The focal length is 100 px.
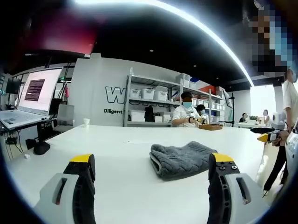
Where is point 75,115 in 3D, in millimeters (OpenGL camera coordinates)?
(-1980, -116, -2045)

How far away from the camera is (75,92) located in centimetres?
204.4

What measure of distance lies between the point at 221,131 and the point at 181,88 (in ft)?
6.735

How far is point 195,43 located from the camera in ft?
6.650

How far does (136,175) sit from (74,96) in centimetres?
273.3

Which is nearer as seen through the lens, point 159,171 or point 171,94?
point 159,171

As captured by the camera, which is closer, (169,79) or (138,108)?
(138,108)

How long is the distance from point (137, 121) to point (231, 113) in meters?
2.327

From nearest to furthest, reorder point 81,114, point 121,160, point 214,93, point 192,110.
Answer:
point 121,160 < point 192,110 < point 81,114 < point 214,93

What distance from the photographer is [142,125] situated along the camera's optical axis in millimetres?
2859

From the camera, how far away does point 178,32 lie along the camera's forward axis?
1770 millimetres

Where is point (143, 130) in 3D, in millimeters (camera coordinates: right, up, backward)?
(-76, -193, -1030)

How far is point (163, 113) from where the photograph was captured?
120.14 inches

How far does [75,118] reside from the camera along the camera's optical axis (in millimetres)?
2045

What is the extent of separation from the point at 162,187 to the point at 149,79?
2585 mm

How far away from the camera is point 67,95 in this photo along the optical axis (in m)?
1.853

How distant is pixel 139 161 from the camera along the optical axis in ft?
1.090
